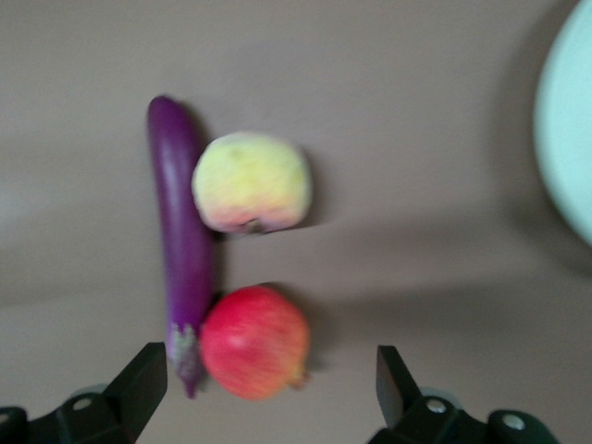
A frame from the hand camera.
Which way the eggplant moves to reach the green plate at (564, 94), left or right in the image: right.
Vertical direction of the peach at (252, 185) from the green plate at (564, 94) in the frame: down
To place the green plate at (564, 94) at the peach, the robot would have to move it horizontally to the left in the image.
